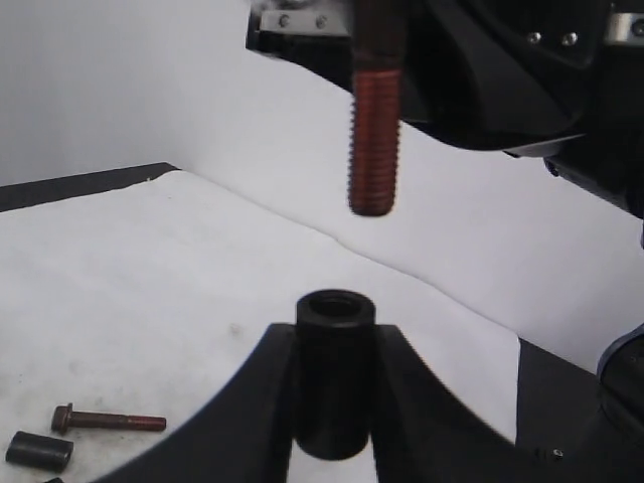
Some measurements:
point-to-point distance the black sleeve seen at (334,367)–the surface at (427,414) - 3 cm
larger camera distance the surface at (48,304) or the black sleeve seen at (334,367) - The surface at (48,304)
front-most of the surface at (574,289), the surface at (100,25) - The surface at (574,289)
the surface at (516,266) vs the surface at (426,125) nearer camera - The surface at (426,125)
